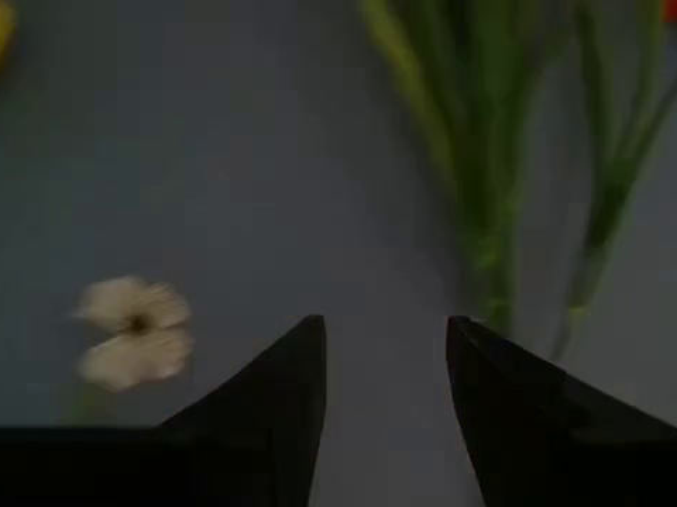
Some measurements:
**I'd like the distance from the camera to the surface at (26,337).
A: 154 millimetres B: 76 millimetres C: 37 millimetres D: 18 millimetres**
A

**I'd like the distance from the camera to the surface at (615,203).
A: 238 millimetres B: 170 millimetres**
B

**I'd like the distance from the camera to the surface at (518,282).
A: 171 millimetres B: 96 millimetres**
A

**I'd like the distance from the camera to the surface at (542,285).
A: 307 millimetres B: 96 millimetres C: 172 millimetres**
C

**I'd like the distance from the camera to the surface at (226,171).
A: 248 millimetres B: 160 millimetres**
B

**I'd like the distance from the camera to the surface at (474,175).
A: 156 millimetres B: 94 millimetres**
A

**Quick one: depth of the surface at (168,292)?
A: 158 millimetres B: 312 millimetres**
A

